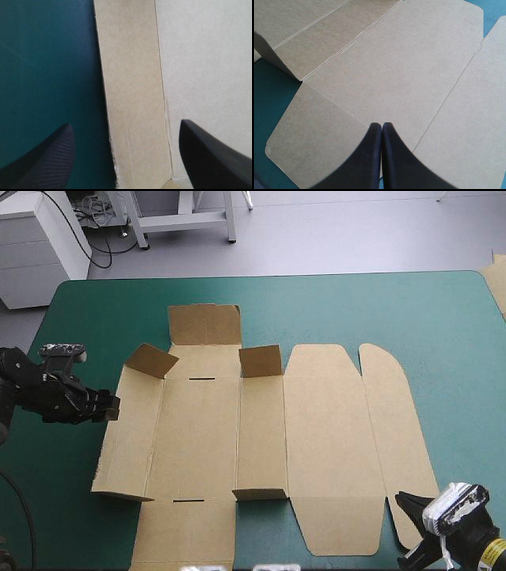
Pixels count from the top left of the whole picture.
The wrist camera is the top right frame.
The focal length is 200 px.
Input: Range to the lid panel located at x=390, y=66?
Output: 325 millimeters
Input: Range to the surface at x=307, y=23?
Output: 377 millimeters
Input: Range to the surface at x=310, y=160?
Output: 240 millimeters
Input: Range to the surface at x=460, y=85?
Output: 309 millimeters
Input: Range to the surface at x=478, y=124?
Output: 273 millimeters
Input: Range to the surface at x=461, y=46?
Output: 359 millimeters
